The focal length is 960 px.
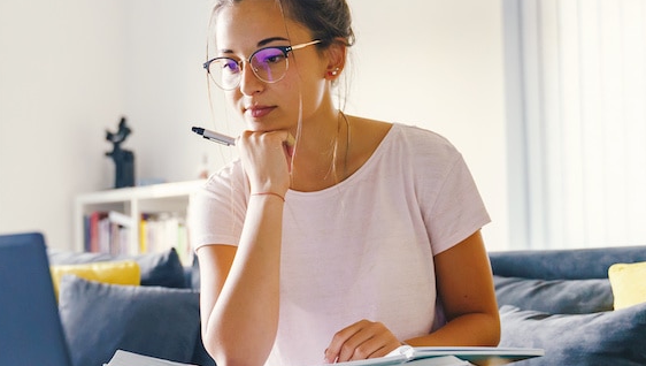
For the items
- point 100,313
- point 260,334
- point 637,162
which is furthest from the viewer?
point 637,162

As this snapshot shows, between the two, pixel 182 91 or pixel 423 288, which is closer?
pixel 423 288

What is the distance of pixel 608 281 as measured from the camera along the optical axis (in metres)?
2.07

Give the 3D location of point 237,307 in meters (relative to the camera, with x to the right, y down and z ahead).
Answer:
(-0.12, 0.17, 1.31)

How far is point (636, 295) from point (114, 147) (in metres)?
3.13

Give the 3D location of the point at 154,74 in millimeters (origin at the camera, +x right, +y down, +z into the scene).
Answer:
(-818, -528, 4667)

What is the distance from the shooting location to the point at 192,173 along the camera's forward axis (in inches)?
176

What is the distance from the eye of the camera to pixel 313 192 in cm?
150

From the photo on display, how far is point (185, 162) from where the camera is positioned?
449 centimetres

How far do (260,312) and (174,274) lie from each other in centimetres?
147

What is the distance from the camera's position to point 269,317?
1325 mm

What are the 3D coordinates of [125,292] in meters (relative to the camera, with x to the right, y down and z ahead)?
(-0.51, 0.29, 2.48)

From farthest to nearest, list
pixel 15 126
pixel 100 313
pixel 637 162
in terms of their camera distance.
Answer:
pixel 15 126 → pixel 637 162 → pixel 100 313

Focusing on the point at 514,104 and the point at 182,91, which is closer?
the point at 514,104

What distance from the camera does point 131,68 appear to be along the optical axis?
15.7 ft

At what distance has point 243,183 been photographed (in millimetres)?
1552

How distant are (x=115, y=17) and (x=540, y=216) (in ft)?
7.84

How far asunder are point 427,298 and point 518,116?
7.60 ft

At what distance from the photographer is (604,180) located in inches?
137

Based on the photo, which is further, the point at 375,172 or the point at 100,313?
the point at 100,313

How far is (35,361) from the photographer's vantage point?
66cm

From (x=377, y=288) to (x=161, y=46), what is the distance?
3461mm

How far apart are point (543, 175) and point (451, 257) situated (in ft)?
7.34
